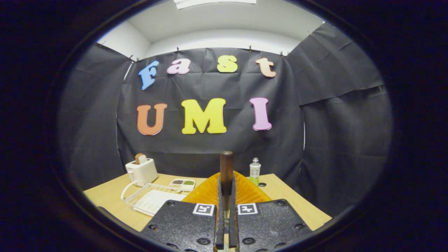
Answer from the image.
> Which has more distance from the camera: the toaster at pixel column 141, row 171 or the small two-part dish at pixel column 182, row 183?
The small two-part dish
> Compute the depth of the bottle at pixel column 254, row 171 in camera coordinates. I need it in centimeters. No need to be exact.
Approximately 55cm
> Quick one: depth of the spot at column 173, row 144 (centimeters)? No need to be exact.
Approximately 81cm
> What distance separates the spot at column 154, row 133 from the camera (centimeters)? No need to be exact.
Approximately 79cm
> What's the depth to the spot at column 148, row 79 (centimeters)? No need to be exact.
Approximately 77cm
